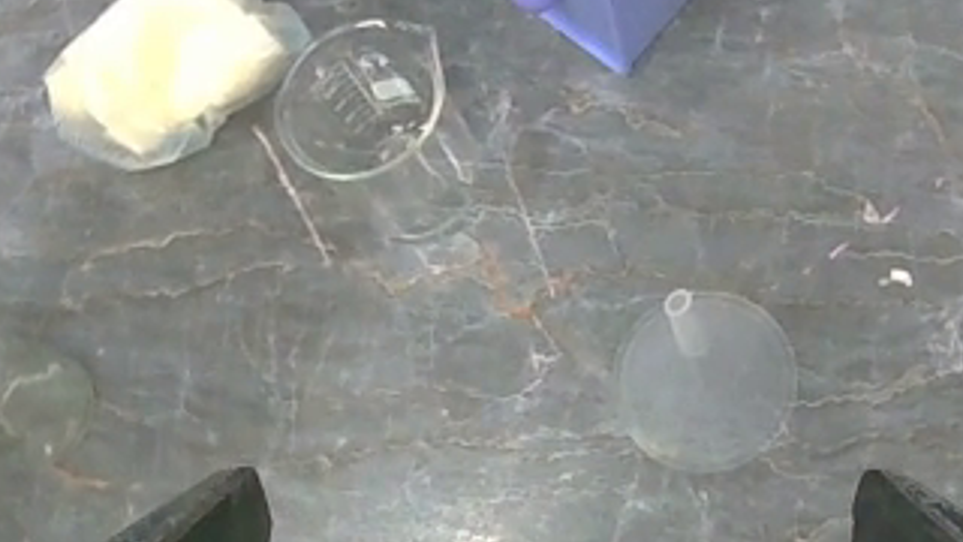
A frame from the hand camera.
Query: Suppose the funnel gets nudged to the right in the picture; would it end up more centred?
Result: No
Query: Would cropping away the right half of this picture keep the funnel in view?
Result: No
